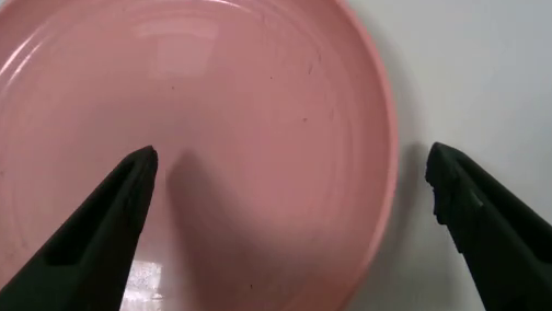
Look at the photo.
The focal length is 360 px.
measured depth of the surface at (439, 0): 14.1cm
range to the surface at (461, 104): 12.8cm
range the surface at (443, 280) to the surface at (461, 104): 6.1cm
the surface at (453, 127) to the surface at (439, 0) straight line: 5.3cm
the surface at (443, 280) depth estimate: 11.2cm
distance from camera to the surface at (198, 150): 13.6cm
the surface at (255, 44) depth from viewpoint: 13.6cm
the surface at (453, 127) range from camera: 12.6cm
